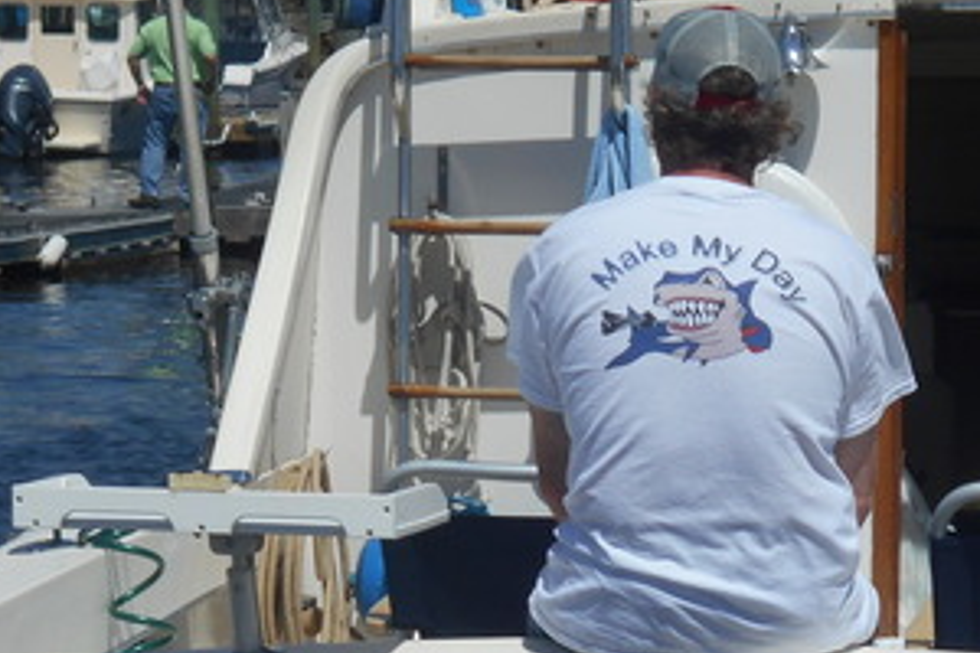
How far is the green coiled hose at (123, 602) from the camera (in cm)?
715.0
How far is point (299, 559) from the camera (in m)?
8.235
